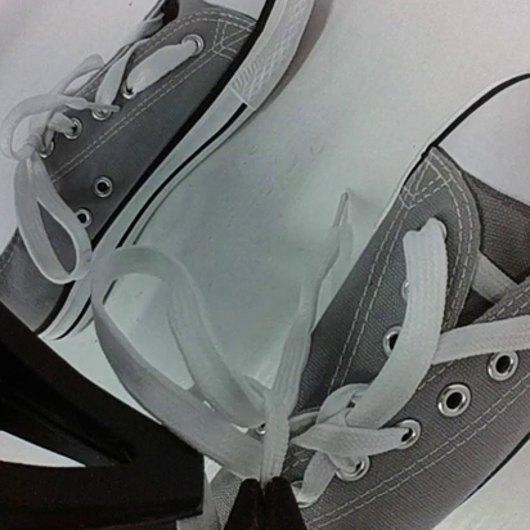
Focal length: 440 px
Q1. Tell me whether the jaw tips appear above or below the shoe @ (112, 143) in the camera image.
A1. Below

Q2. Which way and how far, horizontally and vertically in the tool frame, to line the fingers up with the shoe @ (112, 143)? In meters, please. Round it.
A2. Left by 0.07 meters; up by 0.06 meters

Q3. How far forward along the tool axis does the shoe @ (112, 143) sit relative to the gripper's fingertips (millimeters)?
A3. Around 125 millimeters

